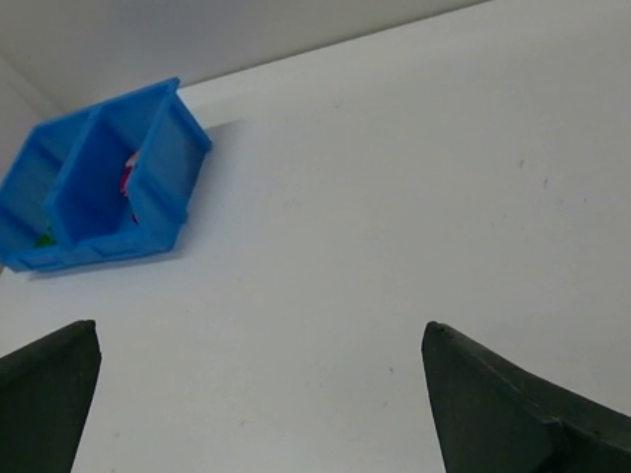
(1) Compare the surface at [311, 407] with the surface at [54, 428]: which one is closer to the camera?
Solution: the surface at [54, 428]
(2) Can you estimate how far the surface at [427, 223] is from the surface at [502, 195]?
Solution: 3.1 in
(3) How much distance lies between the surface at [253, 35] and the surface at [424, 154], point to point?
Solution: 15.3 in
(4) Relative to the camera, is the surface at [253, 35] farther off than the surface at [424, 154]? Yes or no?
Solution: yes
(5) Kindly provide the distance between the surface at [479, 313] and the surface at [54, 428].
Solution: 17.7 in
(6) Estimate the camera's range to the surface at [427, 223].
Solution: 23.7 in
